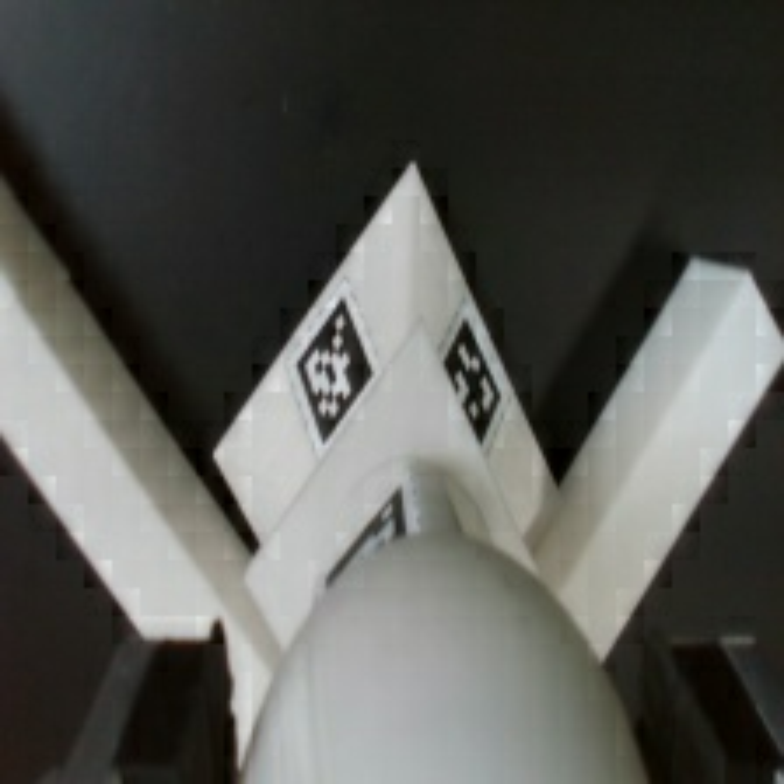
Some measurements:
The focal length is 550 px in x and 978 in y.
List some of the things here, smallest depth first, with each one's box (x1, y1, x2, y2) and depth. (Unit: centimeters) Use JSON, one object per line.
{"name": "white rectangular bar", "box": [0, 182, 280, 752], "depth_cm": 16.2}
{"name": "white rectangular bar", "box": [536, 259, 784, 658], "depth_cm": 16.7}

